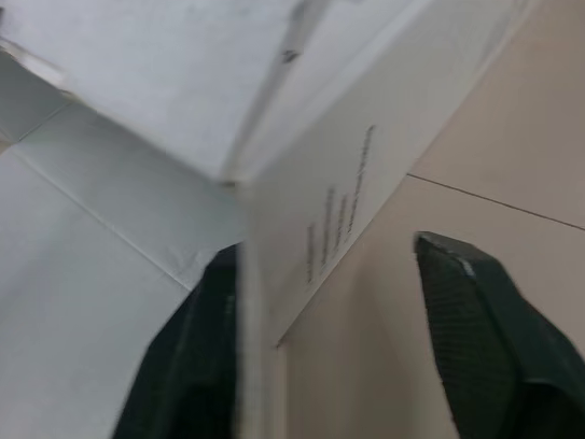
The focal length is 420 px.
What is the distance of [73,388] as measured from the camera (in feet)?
0.389

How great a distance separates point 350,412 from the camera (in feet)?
0.355

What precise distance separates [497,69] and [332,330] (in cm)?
13.5

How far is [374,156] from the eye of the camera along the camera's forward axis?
10.6 cm

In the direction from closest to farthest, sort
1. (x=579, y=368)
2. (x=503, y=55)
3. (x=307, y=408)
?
(x=579, y=368)
(x=307, y=408)
(x=503, y=55)

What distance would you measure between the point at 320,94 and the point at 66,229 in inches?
4.65

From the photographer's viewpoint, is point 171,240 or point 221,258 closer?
point 221,258

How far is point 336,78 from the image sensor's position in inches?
2.57

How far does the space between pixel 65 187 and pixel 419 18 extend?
137 mm

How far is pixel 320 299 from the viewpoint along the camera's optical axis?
0.125 m

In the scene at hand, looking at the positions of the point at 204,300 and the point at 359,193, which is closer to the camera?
the point at 204,300

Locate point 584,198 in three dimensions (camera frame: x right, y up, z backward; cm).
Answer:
(10.1, 0.7, -14.2)

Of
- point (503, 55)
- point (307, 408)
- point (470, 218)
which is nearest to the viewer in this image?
point (307, 408)

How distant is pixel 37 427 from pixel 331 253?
3.66 inches

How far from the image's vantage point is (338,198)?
10.1cm

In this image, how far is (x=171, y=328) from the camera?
2.65 inches

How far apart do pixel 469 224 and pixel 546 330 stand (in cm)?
7.8

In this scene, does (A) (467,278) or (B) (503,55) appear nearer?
(A) (467,278)

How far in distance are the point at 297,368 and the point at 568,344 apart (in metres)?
0.070

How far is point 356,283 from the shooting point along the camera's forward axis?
0.127m

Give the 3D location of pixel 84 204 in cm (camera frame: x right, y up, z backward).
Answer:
(-7.4, 0.5, -15.2)

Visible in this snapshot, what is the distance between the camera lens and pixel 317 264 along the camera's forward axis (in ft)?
0.391

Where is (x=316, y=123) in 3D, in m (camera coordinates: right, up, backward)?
(0.004, 0.015, -0.065)
